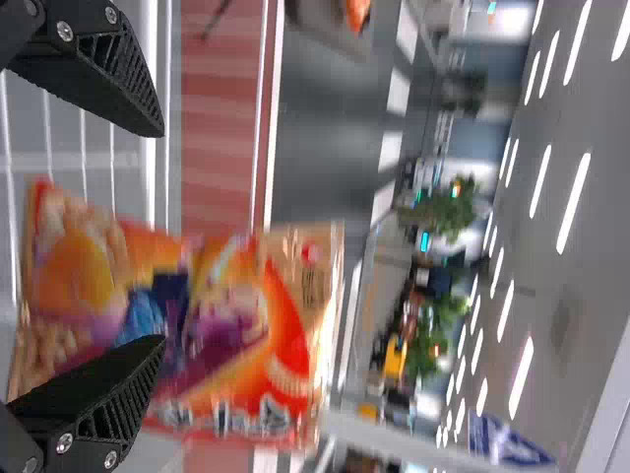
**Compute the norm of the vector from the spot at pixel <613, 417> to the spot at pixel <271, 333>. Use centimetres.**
21.2 centimeters.

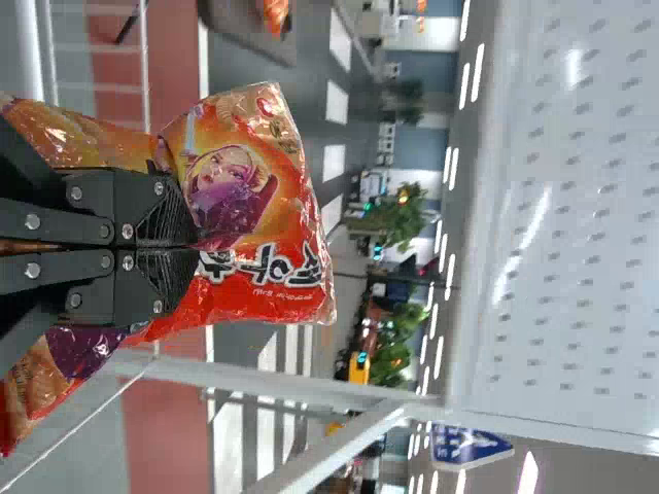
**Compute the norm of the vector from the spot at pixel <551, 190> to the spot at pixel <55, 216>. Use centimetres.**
27.0 centimeters.

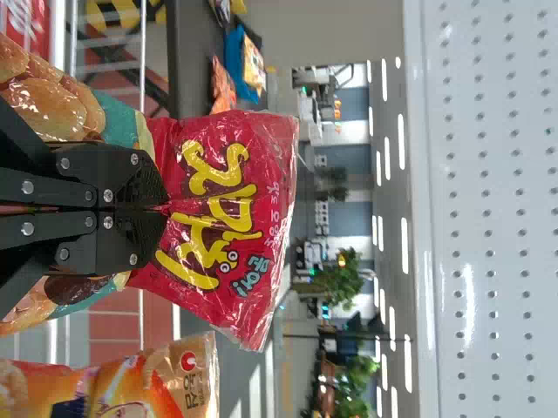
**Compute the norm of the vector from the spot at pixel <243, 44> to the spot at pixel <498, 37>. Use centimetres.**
128.1 centimeters.

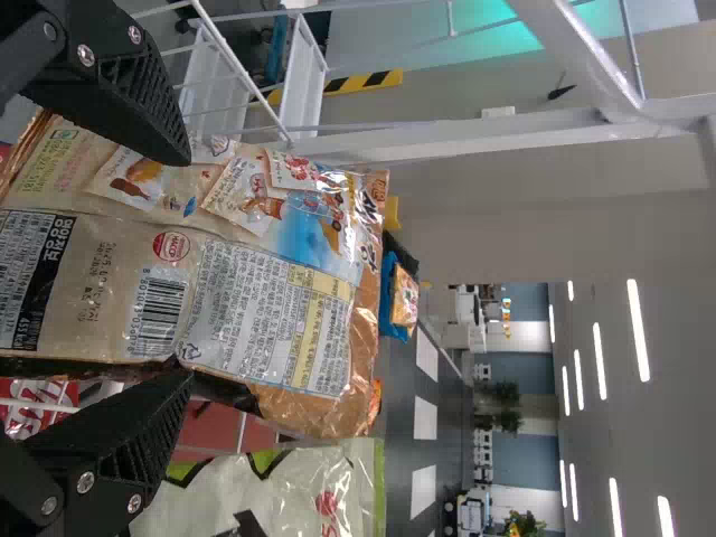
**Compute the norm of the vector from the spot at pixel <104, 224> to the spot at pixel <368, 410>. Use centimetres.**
15.4 centimeters.

